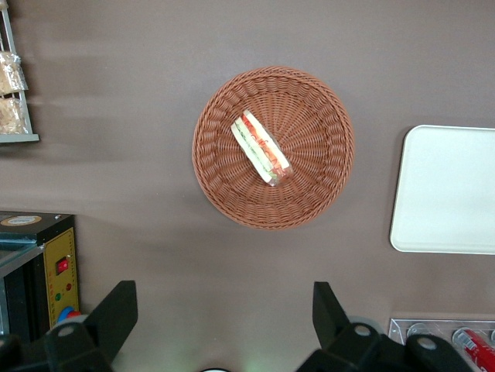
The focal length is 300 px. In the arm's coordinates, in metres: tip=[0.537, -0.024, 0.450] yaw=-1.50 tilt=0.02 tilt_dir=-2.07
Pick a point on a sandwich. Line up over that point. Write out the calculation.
Sandwich: pixel (261, 146)
Where the gripper would land: (239, 178)
Gap right in the picture ≈ 0.040 m
Gap up in the picture ≈ 0.063 m
Picture right, in the arm's axes = (cos(yaw), sin(yaw)) = (cos(-1.50), sin(-1.50)) = (0.071, -0.997)
Picture up, in the arm's axes = (-sin(yaw), cos(yaw)) = (0.997, 0.071)
Move = gap right × picture right + gap up × picture up = 0.040 × (0.071, -0.997) + 0.063 × (0.997, 0.071) = (0.066, -0.035) m
Goal = tip + move = (0.537, -0.024) + (0.066, -0.035) = (0.603, -0.059) m
Distance to move = √(0.066² + (-0.035)²) = 0.075 m
Lined up to begin with (within 0.02 m)? 0.075 ≥ 0.02, so no
